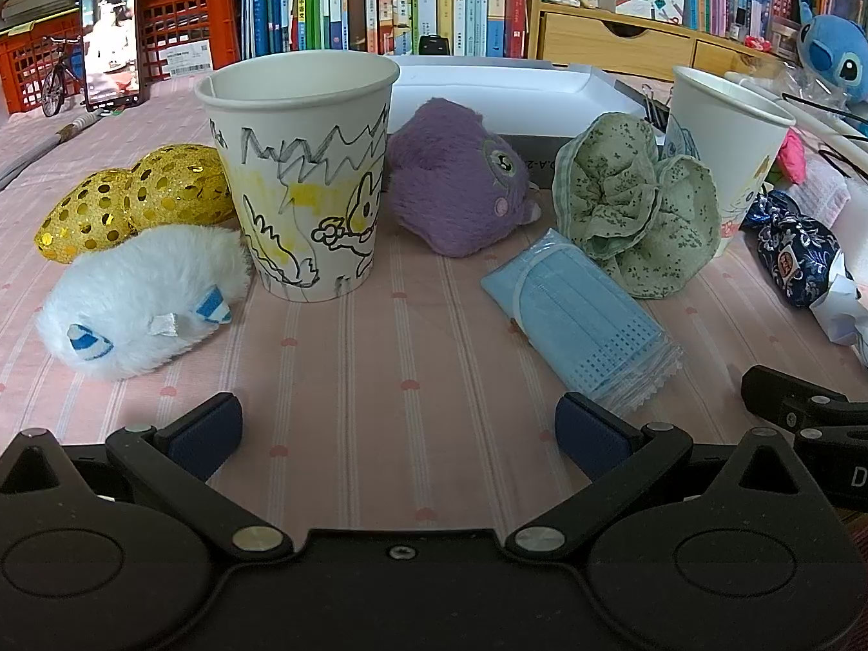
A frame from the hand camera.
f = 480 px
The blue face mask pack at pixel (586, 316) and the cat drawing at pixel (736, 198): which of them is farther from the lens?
the cat drawing
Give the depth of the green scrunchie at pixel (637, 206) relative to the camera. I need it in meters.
0.185 meters
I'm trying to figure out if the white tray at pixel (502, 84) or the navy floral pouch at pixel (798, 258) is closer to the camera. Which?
the navy floral pouch
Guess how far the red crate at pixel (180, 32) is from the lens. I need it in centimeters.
47.1 centimeters
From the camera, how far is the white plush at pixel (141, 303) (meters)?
0.138 meters
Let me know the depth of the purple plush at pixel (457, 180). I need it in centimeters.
20.7 centimeters
